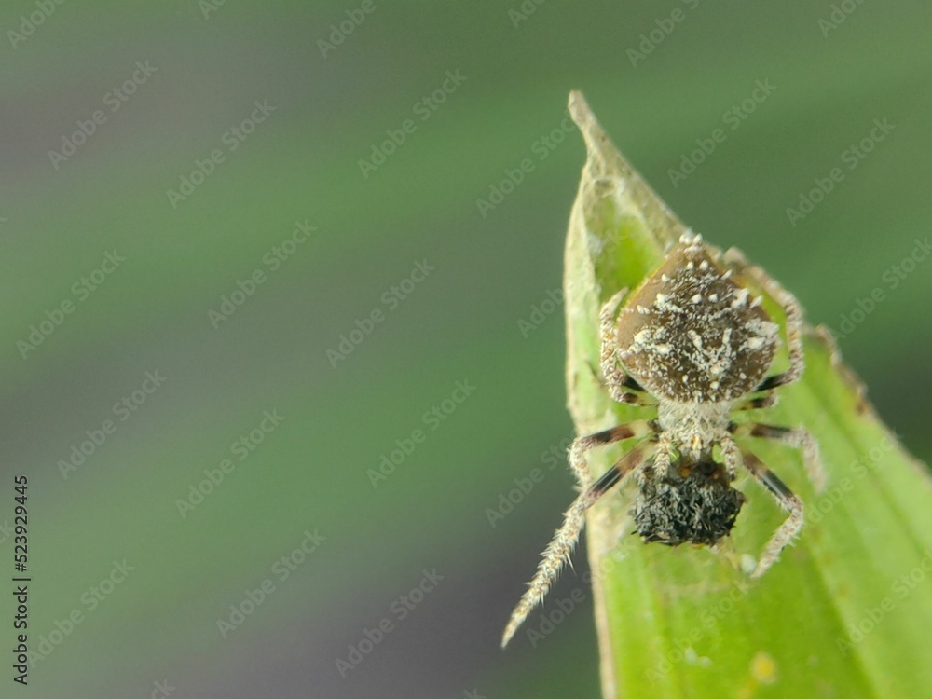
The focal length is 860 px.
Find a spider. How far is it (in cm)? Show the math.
Location: (694, 403)
Edge pixels: (504, 643), (739, 254)
Span in pixels = √((739 - 504)² + (643 - 254)²) = 454 px
Real span ≈ 1.9 cm
Depth = focal length × real span / span in pixels = 860 × 1.9 / 454 = 3.6 cm
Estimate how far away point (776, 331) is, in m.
0.035
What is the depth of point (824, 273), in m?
0.052
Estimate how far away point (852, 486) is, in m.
0.034
